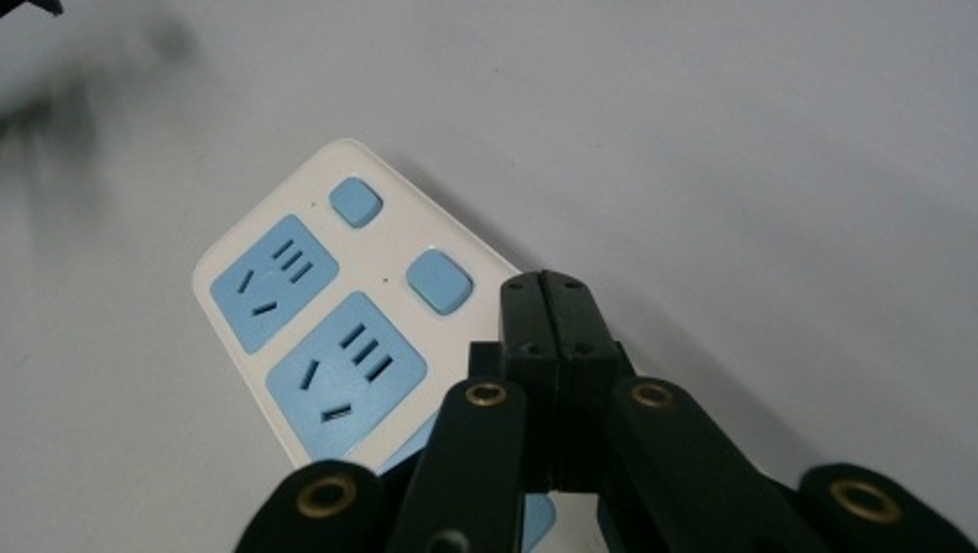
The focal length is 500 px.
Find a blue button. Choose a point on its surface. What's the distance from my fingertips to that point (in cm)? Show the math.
Where the fingertips would meet: pixel (527, 305), depth ≈ 11.2 cm
Blue button: pixel (439, 279), depth ≈ 12.5 cm
Forward = object depth - fingertip depth = 12.5 - 11.2 = 1.3 cm
Right of the fingertips ≈ -2.1 cm
Down from the fingertips ≈ -0.6 cm
Straight-line distance = √(forward² + right² + down²) = √(1.3² + (-2.1)² + (-0.6)²) = 2.5 cm
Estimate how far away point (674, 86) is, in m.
0.168
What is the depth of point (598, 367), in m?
0.073
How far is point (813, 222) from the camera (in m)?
0.132
